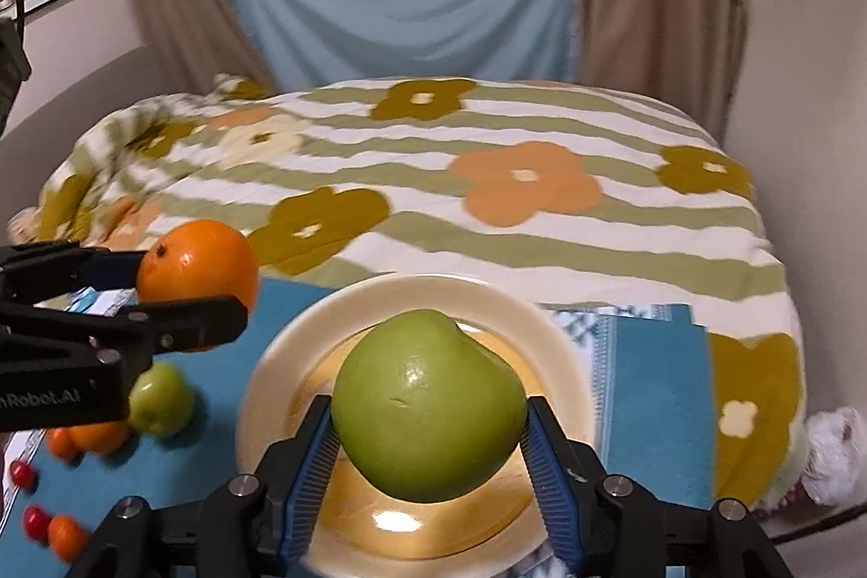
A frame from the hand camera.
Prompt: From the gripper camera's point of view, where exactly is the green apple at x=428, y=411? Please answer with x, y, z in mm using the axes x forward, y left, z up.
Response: 94, 0, -25

